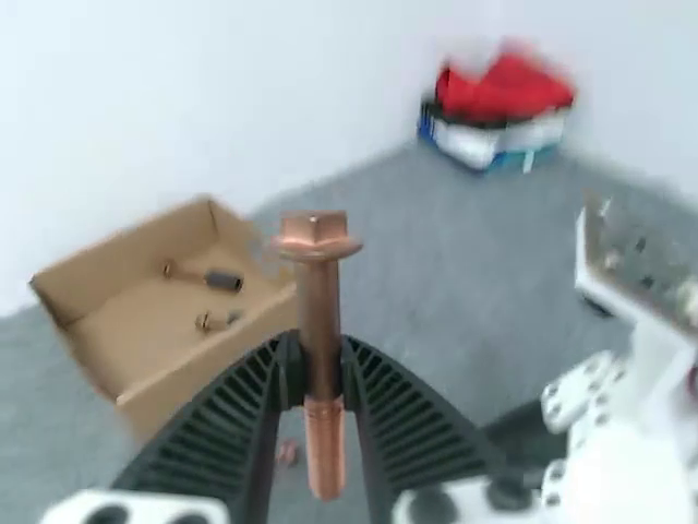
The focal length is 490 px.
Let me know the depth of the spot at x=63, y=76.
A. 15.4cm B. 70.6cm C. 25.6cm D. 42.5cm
D.

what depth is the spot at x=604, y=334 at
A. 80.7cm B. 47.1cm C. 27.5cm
B.

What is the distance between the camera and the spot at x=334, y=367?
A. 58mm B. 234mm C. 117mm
C.

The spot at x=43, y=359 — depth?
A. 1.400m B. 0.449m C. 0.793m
B.

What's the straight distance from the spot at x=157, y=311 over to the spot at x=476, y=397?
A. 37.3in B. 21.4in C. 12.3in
C.

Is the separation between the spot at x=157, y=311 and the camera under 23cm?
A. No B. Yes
A.

